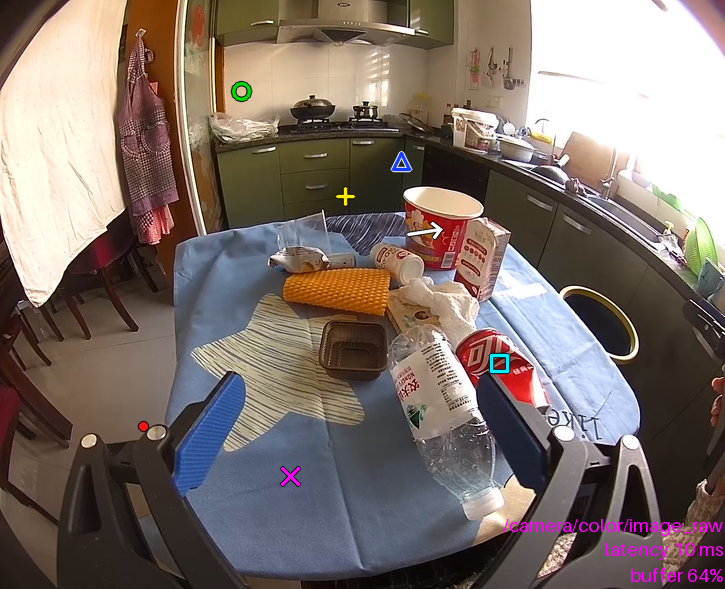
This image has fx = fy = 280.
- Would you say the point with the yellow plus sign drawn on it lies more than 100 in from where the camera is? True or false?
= false
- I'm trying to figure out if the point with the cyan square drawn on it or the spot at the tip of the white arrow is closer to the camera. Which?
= point with the cyan square drawn on it
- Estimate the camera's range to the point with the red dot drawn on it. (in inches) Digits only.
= 32.5
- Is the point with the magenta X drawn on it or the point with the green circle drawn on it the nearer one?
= point with the magenta X drawn on it
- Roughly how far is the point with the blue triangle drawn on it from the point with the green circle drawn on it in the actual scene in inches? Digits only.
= 54.3
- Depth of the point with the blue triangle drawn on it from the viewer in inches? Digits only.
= 71.3
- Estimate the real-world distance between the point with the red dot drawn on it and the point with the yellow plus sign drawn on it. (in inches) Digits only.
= 72.3
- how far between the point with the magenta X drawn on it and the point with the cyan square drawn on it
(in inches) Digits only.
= 8.6
